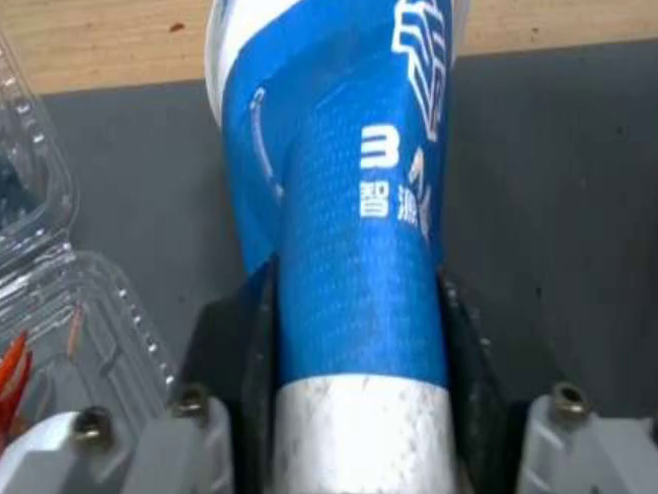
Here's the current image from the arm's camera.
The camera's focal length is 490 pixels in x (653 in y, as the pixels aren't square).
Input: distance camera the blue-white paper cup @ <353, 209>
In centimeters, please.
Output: 11.6
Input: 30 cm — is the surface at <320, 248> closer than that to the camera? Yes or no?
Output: Yes.
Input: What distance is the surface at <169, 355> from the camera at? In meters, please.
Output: 0.156
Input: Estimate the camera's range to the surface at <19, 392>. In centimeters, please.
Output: 14.6
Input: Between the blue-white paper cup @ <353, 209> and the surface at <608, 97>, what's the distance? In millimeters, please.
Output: 166
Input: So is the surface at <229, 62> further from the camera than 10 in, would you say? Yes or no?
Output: No.
